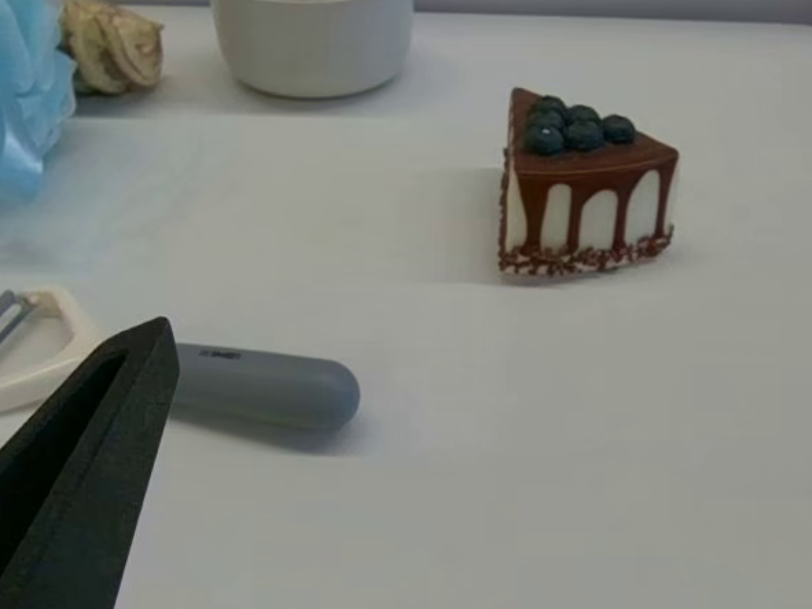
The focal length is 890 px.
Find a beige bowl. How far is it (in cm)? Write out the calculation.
Position in the image: (309, 51)
Opposite edges: (213, 18), (411, 18)
Size in the image = 411 - 213 = 198 px
True size ~ 10.6 cm
Distance from the camera = focal length * true size / size in the image = 890 * 10.6 / 198 = 47.6 cm
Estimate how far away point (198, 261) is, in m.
0.378
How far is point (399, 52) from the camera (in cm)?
49.6
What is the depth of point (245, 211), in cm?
41.0
